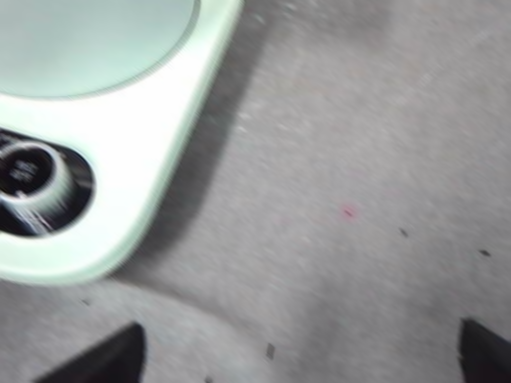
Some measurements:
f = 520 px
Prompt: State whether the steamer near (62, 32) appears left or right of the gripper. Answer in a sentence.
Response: I'd say left.

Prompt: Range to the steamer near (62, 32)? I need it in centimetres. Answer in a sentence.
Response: The steamer near (62, 32) sits about 23.7 cm away.

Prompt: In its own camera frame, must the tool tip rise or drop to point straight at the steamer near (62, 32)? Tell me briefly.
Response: Up in the wrist-cam view.

